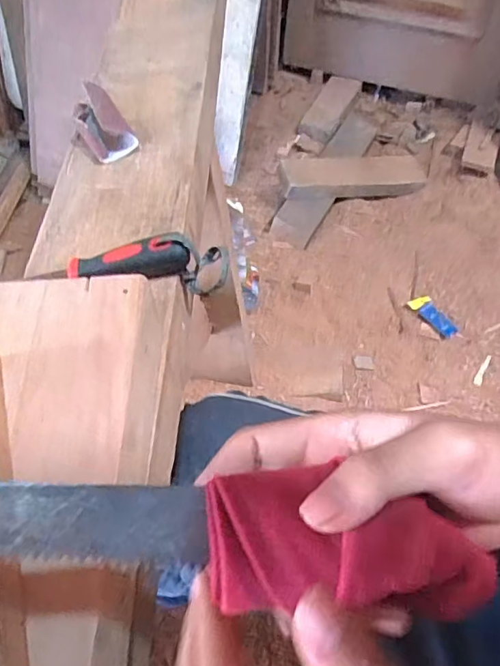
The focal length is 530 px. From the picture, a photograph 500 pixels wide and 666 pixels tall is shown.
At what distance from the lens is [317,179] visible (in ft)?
4.786

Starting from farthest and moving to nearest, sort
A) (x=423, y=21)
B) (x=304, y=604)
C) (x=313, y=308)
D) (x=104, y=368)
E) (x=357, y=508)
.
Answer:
1. (x=423, y=21)
2. (x=313, y=308)
3. (x=104, y=368)
4. (x=357, y=508)
5. (x=304, y=604)

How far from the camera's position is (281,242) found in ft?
4.850

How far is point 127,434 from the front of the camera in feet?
1.094

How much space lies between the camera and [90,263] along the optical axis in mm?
465

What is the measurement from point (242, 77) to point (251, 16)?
142mm

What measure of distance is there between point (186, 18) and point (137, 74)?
12.9cm

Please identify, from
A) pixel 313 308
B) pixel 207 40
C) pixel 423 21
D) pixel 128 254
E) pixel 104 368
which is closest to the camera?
pixel 104 368

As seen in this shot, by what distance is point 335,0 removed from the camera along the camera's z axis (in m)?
1.666

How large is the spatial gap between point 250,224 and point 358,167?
0.356m

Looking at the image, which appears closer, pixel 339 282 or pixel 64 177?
pixel 64 177

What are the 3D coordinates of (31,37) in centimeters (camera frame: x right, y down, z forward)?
(-61.5, -83.5, 150.7)

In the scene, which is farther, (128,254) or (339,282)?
(339,282)

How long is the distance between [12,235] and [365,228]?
3.176 ft

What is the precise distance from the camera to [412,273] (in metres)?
1.381

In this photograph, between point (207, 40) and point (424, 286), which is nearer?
point (207, 40)

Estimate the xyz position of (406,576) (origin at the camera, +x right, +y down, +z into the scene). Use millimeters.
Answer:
(58, 91, 199)

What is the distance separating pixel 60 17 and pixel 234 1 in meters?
0.448

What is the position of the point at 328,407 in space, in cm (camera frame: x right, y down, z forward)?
(16.6, 15.9, 113.6)

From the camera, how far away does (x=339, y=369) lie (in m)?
1.197

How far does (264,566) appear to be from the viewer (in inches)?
7.55

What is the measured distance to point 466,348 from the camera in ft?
4.205

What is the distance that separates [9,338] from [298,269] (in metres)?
1.098
